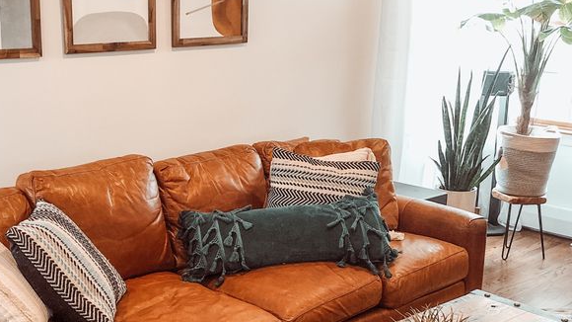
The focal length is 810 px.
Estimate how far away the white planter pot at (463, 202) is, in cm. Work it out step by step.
Endpoints: (446, 201), (476, 201)
Actual size ≈ 18.2 cm
Apparent size = 476 − 446 = 30 px
Depth = focal length × actual size / apparent size = 810 × 18.2 / 30 = 491.4 cm
